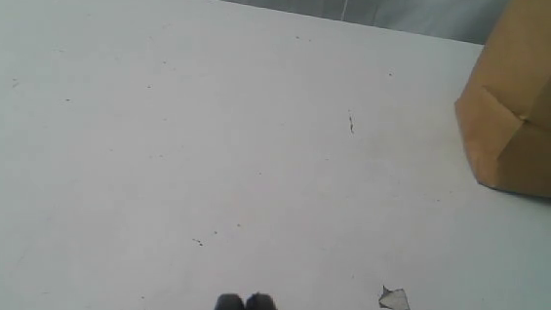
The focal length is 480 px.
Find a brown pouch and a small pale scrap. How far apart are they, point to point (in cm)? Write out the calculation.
Brown pouch: pixel (504, 103), depth ≈ 39.9 cm
Small pale scrap: pixel (393, 300), depth ≈ 32.0 cm
Offset in the image plane ≈ 18.7 cm
Depth offset = 39.9 - 32.0 = 7.9 cm
Straight-line distance = sqrt(offset in the image plane^2 + depth offset^2) = sqrt(18.7^2 + 7.9^2) = 20.3 cm
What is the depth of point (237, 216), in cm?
35.9
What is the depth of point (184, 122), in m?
0.437
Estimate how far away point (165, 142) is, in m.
0.412
